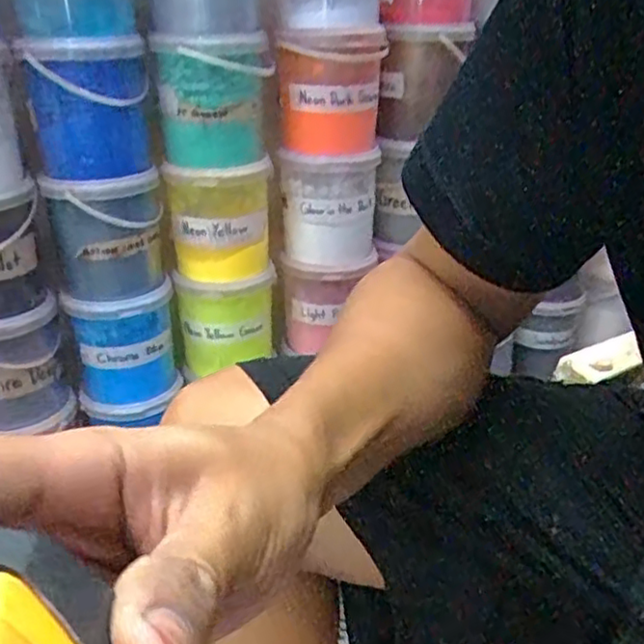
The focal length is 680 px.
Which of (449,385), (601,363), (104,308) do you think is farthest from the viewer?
(104,308)

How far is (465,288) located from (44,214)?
0.639 meters

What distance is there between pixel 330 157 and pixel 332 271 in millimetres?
173

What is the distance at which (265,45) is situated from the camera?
0.918 meters

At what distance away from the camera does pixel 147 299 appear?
37.57 inches

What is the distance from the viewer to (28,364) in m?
0.924

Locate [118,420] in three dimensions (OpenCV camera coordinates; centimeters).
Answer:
(-30.7, 14.9, 101.9)

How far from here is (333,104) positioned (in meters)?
0.944

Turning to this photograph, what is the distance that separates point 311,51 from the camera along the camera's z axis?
3.019ft

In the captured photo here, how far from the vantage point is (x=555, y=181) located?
14.61 inches

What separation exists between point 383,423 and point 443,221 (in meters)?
0.128

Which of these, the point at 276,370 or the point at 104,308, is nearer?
the point at 276,370

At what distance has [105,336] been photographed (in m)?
0.937

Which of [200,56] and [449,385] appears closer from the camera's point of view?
[449,385]

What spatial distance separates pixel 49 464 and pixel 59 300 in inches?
31.77

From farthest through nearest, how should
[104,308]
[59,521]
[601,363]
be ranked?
[104,308] > [601,363] > [59,521]

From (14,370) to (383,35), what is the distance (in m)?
0.692

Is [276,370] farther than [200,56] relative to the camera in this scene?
No

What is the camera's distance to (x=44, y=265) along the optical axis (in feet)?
2.921

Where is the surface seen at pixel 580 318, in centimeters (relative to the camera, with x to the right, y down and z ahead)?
(21.2, -0.3, 55.6)

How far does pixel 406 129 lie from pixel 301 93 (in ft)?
0.618

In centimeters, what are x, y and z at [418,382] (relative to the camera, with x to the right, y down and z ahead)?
(4.7, 2.9, 32.6)

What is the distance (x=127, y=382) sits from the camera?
1000mm
